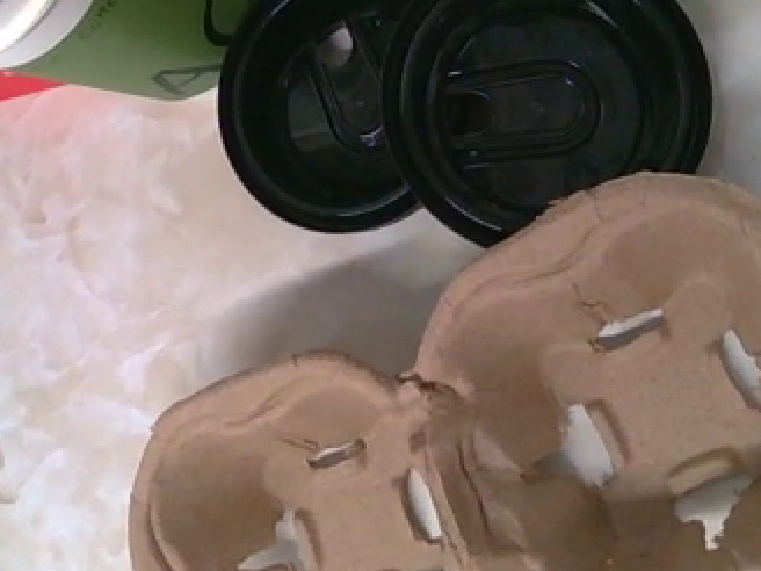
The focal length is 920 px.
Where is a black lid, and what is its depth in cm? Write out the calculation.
Location: (548, 73)
Edges: (388, 133), (689, 24)
Size in pixels = sqrt((689 - 388)^2 + (133 - 24)^2) = 320 px
Physical size: about 8.8 cm
Distance from the camera = focal length * physical size / size in pixels = 920 * 8.8 / 320 = 25.3 cm
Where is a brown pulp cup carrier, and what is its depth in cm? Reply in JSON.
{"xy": [321, 500], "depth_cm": 29.6}
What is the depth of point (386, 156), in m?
0.296
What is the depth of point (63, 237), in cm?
36.8
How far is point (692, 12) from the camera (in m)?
0.267
